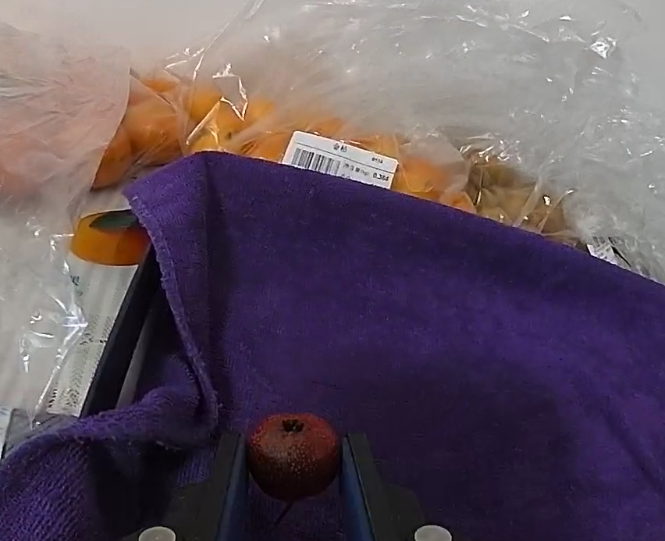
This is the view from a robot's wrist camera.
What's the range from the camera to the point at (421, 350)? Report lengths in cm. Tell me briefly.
I'd say 19.6 cm.
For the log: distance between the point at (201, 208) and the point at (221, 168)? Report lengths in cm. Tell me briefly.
roughly 2.8 cm
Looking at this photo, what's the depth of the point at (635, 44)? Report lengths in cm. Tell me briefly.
30.6 cm from the camera.
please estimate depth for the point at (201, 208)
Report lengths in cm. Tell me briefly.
Estimated at 18.4 cm.
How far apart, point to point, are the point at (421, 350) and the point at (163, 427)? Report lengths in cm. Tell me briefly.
It's about 11.8 cm.
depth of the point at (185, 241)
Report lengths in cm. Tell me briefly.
It's roughly 16.4 cm from the lens.
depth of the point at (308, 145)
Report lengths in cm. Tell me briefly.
Approximately 24.6 cm.
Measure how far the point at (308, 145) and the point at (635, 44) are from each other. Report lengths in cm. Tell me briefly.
roughly 29.7 cm
